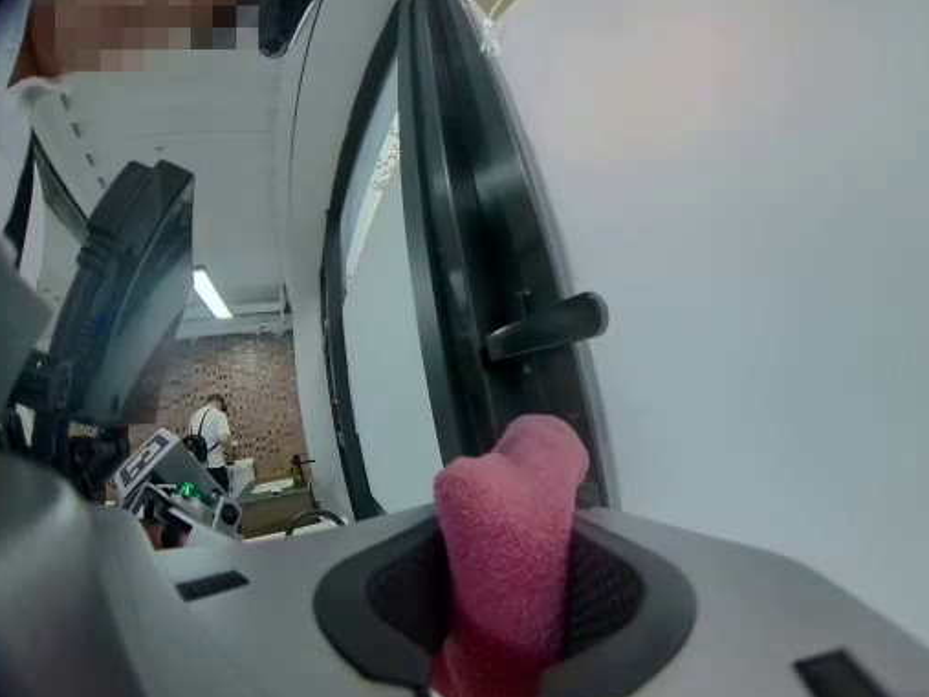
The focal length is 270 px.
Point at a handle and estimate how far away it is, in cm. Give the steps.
Pixel: (546, 327)
Edge pixels: (535, 308), (551, 351)
Size in pixels = √((551 - 535)² + (351 - 308)²) = 46 px
Real size ≈ 2.8 cm
Depth = focal length · real size / size in pixels = 270 · 2.8 / 46 = 16.4 cm
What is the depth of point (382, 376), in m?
0.891
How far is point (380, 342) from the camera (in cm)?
87.8
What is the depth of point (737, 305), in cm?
14.0
